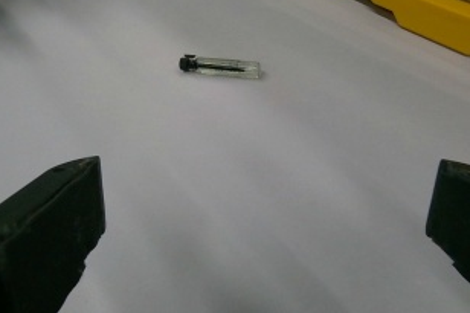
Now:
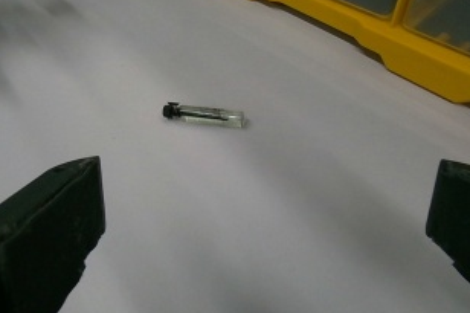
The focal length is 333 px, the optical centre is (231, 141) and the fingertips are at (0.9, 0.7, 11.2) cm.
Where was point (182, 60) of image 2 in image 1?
[194, 18]
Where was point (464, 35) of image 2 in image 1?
out of view
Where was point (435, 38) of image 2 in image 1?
out of view
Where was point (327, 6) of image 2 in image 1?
out of view
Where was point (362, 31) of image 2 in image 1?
out of view
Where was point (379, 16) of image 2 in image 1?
out of view
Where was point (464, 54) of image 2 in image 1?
out of view
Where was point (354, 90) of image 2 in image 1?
[368, 45]
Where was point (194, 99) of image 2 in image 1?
[209, 51]
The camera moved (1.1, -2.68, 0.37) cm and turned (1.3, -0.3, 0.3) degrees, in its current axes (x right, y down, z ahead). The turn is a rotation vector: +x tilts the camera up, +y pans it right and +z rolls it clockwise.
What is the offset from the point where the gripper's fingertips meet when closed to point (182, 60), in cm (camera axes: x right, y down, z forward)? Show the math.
In image 1: (194, 18)
Lens distortion: small
Without the rotation = (194, 18) rotated by (-1.3, 0.3, -0.3) degrees = (195, 27)
Parallax in y = 27 - 60 = -33 px
Pixels from centre = 27 - 141 = -114 px
Depth = (focal length × move down - pixels from centre × move ahead) / parallax = (333 × (-2.68) - (-114) × 0.37) / (-33) = (-892.44 - (-42.18)) / (-33) = -850.26 / (-33) = 25.8 cm
Right of the camera = (x - centre x) × depth / focal length = (182 - 231) × 25.8 / 333 = -3.8 cm
Down from the camera = (y - centre y) × depth / focal length = (60 - 141) × 25.8 / 333 = -6.3 cm
From the fingertips = (right, down, depth) - fingertips = (-3.8, -6.3, 25.8) - (0.9, 0.7, 11.2) = (-4.7, -7.0, 14.6) cm
Is that point where the fingertips would close? no
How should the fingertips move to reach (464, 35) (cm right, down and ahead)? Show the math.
In image 1: out of view, so can't triangulate
Depth ≈ 19.7 cm
Right of the camera ≈ 14.0 cm
Down from the camera ≈ -6.3 cm
From the fingertips = (right, down, depth) - fingertips = (14.0, -6.3, 19.7) - (0.9, 0.7, 11.2) = (13.1, -7.0, 8.5) cm
Is that point where the fingertips would close? no
